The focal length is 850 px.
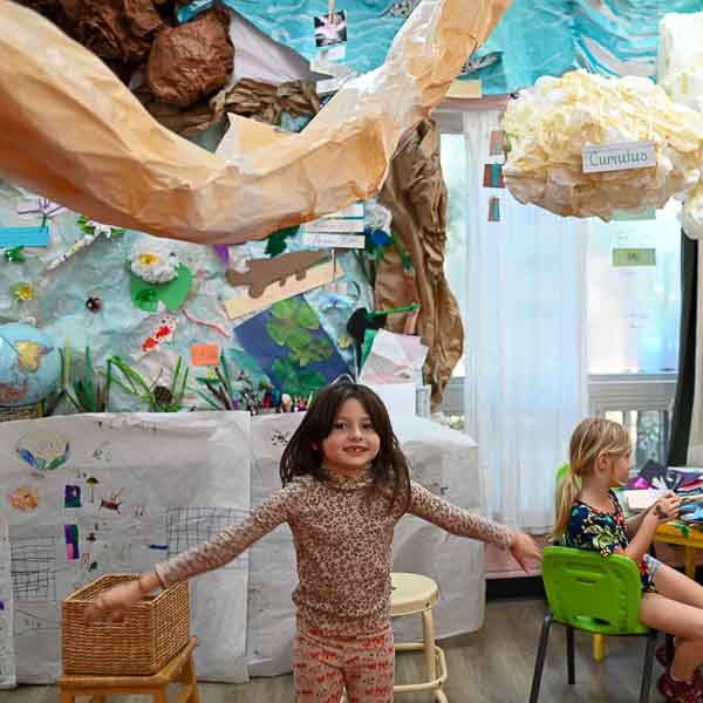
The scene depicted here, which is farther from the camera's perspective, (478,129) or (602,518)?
(478,129)

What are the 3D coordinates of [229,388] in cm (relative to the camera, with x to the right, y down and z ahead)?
(-43, 13, 301)

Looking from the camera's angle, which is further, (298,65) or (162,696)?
(298,65)

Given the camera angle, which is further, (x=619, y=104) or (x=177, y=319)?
(x=177, y=319)

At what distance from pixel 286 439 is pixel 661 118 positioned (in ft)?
5.26

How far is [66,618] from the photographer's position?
223 cm

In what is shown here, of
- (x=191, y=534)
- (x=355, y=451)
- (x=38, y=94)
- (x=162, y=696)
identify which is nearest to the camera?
(x=38, y=94)

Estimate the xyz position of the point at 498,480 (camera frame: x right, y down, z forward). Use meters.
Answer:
(0.57, 0.50, 3.33)

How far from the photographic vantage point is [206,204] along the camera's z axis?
0.55 m

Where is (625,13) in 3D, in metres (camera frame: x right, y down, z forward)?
(1.00, -1.23, 3.11)

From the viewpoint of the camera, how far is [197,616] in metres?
2.80

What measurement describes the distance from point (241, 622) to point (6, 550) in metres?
0.80

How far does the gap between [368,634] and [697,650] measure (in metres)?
1.14

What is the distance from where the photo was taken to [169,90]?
2.83 metres

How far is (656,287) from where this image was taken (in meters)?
3.46

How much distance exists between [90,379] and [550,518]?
1.81 m

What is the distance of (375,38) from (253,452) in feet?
4.87

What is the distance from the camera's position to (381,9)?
2.95 m

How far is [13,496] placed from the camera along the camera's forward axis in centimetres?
278

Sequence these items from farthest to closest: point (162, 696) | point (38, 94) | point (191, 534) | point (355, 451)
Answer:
point (191, 534), point (162, 696), point (355, 451), point (38, 94)

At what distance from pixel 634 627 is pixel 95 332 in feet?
6.41

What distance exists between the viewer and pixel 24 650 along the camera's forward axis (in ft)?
9.16

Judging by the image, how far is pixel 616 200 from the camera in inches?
72.3
